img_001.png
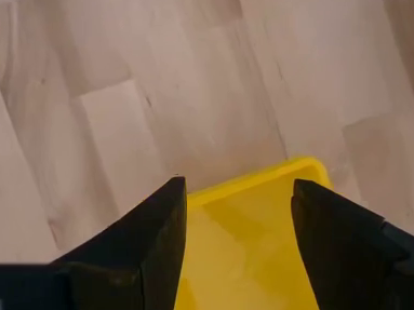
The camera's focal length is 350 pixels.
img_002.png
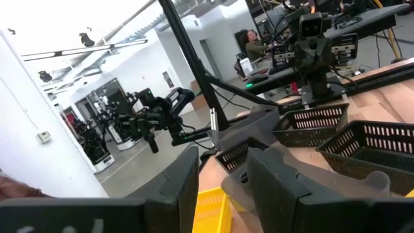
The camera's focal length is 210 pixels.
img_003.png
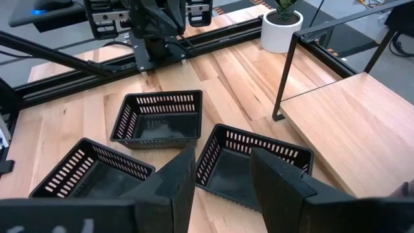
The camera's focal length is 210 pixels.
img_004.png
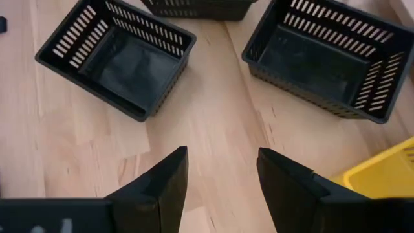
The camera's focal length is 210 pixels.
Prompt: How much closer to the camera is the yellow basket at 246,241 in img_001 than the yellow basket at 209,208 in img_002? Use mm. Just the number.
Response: 137

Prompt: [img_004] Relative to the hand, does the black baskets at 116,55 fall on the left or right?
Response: left

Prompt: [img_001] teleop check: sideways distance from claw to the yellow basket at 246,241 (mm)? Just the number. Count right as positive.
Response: 16

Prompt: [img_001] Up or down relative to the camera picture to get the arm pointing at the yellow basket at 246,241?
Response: down

